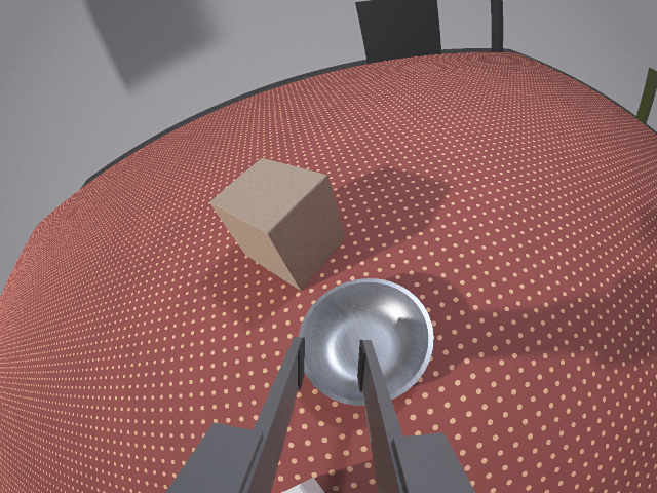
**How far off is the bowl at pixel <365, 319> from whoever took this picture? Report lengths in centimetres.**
18.8 centimeters

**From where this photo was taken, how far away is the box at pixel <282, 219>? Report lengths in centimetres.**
17.1 centimeters

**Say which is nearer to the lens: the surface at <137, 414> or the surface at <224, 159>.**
the surface at <137, 414>

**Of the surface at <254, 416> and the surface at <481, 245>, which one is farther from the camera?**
the surface at <481, 245>

